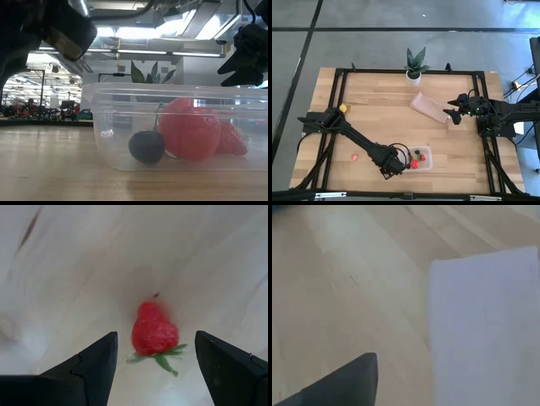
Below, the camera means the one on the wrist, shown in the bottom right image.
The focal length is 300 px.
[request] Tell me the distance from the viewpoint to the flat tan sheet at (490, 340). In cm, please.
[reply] 25.2 centimeters
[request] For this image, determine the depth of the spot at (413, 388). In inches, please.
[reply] 10.2 inches
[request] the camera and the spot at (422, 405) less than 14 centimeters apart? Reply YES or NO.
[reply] NO
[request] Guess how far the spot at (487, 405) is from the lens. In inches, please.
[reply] 8.6 inches
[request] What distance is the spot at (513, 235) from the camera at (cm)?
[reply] 33.6 centimeters
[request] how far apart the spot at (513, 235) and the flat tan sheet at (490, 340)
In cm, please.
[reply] 14.8 centimeters
